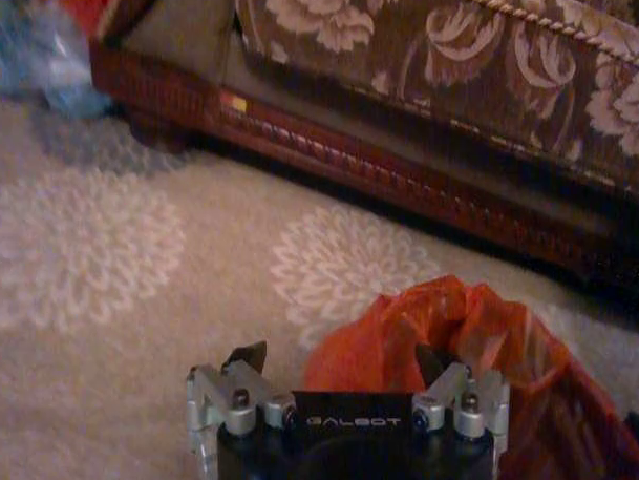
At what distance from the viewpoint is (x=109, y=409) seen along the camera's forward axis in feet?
1.415

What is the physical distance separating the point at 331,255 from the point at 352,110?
24.1 centimetres

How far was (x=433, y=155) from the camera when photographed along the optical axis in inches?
30.58

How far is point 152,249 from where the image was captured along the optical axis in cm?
61.9

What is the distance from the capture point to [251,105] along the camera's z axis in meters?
0.741

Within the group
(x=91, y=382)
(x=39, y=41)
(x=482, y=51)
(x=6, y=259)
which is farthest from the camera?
(x=39, y=41)

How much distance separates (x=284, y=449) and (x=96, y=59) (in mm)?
818

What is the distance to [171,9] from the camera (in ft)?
2.192

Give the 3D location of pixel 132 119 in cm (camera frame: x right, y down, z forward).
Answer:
(-44.1, -21.4, 81.3)

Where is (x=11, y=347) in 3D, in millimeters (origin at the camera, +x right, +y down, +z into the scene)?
(-395, 103, 443)

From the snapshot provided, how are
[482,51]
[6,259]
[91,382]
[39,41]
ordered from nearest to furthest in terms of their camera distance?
1. [91,382]
2. [6,259]
3. [482,51]
4. [39,41]

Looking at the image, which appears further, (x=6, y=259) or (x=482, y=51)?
(x=482, y=51)

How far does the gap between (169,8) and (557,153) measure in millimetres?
785

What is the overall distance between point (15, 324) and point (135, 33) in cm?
46.1

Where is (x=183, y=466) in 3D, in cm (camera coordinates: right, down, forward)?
(-16.5, 20.6, 41.4)

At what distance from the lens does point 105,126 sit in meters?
0.820

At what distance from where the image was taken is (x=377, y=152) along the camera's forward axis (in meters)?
0.777

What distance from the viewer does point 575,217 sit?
0.819 m

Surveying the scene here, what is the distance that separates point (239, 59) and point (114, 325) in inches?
17.61

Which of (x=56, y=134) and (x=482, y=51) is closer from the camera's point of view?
(x=482, y=51)

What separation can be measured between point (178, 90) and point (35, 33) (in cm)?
31.5

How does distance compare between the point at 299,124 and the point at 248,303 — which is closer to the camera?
the point at 248,303

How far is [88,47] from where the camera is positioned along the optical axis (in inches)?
27.91
